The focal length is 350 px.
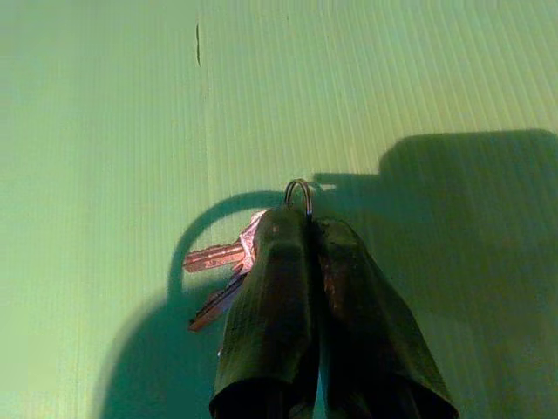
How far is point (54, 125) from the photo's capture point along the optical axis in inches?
6.91

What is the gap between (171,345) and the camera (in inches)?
4.84

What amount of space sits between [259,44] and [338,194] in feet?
0.235

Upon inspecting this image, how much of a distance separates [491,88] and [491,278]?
0.182 ft

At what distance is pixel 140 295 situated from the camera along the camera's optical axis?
132 mm

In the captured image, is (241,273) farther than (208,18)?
No

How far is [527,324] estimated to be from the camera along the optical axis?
0.290 feet

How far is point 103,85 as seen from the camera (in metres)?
0.170

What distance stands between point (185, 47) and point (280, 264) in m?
0.126

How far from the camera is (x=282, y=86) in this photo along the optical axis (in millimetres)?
132

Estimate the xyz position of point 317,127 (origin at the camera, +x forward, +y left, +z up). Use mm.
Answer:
(122, -14, 27)

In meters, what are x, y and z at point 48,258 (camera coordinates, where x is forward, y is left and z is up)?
(0.156, 0.102, -0.023)

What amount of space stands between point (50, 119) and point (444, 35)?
0.598ft

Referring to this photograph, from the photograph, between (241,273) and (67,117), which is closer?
(241,273)

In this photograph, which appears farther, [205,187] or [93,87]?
[93,87]

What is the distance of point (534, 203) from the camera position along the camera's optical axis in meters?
0.095

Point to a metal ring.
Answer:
[298, 195]

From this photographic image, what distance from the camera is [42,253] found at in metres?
0.158
